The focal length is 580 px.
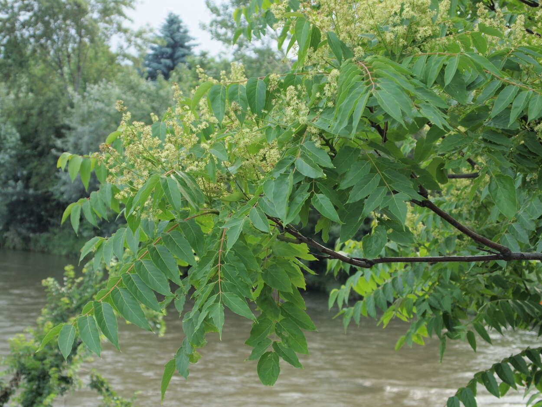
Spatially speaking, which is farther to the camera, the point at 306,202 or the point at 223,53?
the point at 223,53

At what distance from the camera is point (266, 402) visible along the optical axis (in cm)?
866

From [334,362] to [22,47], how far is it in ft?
95.6

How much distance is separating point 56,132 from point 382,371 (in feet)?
76.6

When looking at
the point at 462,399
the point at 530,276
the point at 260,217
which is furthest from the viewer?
the point at 530,276

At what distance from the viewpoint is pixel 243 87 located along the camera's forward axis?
1881mm

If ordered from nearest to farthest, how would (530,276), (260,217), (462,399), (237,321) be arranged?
(260,217), (462,399), (530,276), (237,321)

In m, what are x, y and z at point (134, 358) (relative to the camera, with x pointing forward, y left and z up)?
(10.90, 2.59, -2.94)

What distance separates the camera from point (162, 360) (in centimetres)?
1083

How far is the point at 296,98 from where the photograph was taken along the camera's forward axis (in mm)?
1654

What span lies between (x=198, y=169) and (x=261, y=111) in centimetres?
29

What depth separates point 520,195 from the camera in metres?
2.42

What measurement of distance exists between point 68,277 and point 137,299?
19.3 feet

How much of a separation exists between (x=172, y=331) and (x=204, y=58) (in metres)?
18.1

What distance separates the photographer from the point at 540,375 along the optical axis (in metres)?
3.35

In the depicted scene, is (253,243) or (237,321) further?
(237,321)

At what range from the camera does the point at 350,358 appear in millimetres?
11453

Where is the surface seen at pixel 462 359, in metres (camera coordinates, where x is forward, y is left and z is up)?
(11.51, -3.83, -3.11)

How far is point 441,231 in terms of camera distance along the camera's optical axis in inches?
142

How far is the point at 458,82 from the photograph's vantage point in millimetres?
1625

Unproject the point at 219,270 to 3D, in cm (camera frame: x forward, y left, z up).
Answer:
(162, 15, -19)

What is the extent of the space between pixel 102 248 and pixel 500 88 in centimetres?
143

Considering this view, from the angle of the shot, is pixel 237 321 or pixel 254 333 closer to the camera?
pixel 254 333
